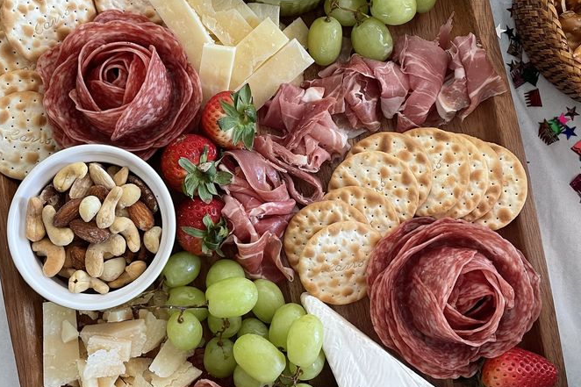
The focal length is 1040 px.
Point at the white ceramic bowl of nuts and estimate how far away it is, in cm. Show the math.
Location: (91, 227)
Edges: (17, 269), (165, 185)
Span in the image = √((165 - 17)² + (269 - 185)²) = 170 px
Physical span ≈ 8.8 cm
Depth = focal length · physical span / span in the image = 1040 · 8.8 / 170 = 53.8 cm
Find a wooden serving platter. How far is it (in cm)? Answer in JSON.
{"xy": [480, 124], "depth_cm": 60.6}
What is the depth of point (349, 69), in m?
0.59
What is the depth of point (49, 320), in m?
0.56
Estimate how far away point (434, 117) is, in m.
0.60
